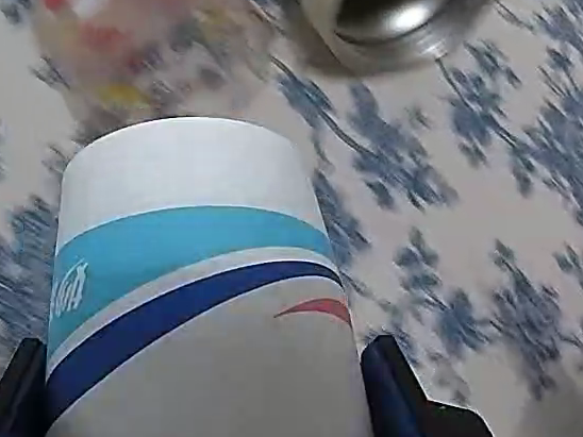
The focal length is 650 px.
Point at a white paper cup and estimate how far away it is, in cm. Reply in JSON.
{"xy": [200, 388], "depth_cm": 8.9}
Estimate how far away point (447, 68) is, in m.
0.277
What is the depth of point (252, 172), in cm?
11.1
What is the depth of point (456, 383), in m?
0.202
